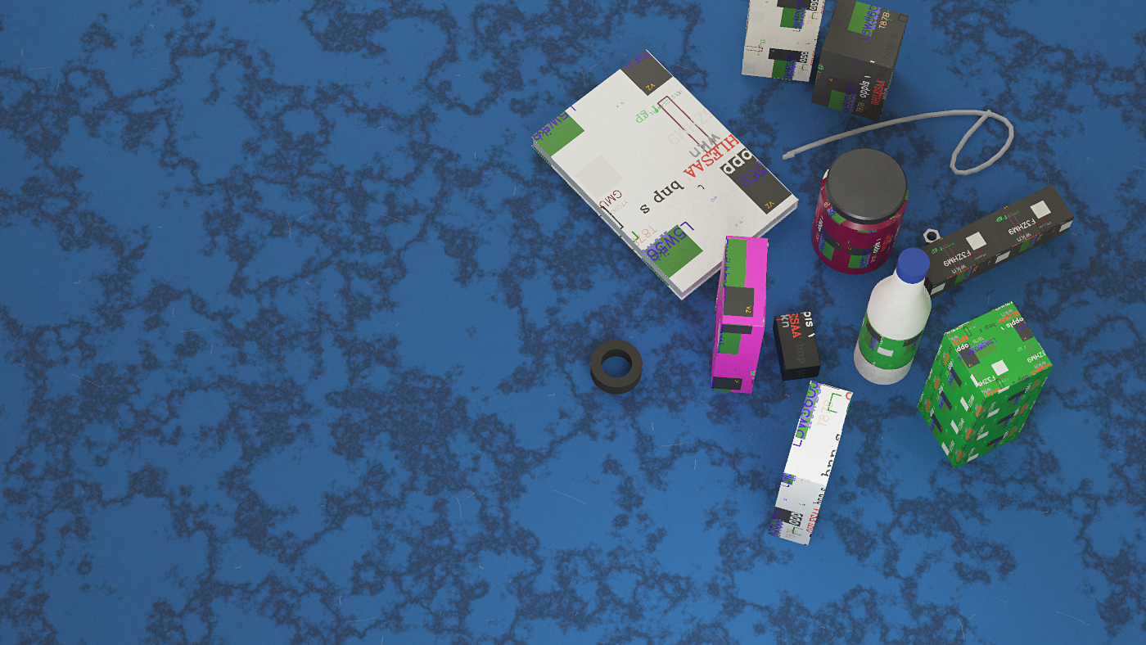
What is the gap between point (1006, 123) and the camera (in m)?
2.570

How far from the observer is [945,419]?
2.370 m

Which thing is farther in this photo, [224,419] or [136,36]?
[136,36]

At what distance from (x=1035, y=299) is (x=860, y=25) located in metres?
0.339

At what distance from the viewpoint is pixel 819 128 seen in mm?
2570

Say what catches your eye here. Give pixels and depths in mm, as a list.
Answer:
- box (859, 58): 2474 mm

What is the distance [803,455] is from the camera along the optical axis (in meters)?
2.228

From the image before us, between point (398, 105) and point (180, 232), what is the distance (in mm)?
273

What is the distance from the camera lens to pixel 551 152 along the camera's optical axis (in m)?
2.532

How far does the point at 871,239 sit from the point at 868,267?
6.9cm

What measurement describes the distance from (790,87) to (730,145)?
4.32 inches

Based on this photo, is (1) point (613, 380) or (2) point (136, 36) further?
(2) point (136, 36)

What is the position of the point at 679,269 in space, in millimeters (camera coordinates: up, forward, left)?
(55, 2477, -110)

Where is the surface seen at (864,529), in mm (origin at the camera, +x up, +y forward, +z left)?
(-207, 2385, -292)

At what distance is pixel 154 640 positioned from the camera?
2332 mm

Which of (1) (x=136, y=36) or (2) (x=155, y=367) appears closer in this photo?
(2) (x=155, y=367)

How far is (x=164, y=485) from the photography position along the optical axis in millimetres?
2397

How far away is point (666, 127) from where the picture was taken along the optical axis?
2546 millimetres
